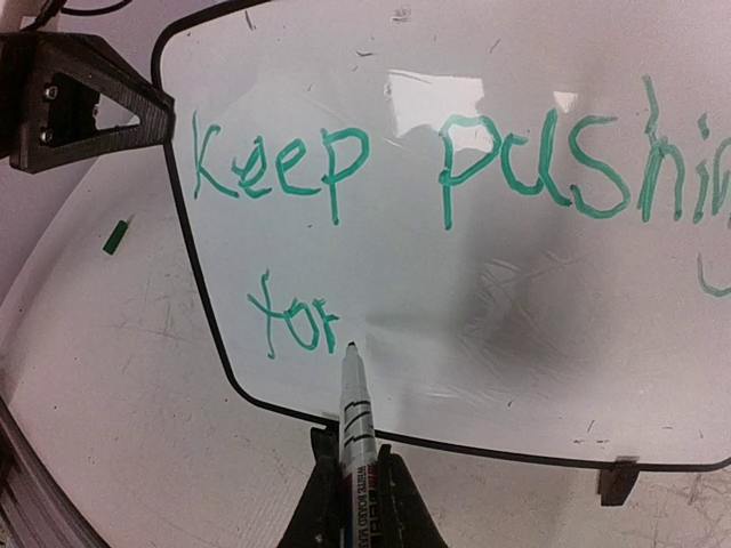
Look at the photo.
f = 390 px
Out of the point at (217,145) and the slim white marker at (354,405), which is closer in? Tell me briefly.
Closer: the slim white marker at (354,405)

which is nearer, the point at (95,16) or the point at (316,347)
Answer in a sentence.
The point at (316,347) is nearer the lens.

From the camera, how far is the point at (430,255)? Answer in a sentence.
It's roughly 141 mm from the lens.

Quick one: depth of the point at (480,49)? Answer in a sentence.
It's roughly 102 mm from the lens.

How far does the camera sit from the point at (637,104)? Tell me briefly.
Roughly 91 mm.

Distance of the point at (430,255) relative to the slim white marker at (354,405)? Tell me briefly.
Close to 60 mm.

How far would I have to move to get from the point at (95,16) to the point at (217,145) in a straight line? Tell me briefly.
Looks like 595 mm.

